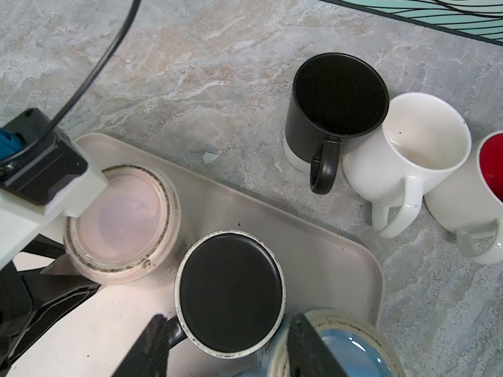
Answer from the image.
**Question:** Was the camera aimed too far left to have the black mug near 338,107 centred?
(1) yes
(2) no
**Answer:** 1

**Question:** Would cropping away the left half of this picture keep the black mug near 338,107 in view?
(1) no
(2) yes
**Answer:** 2

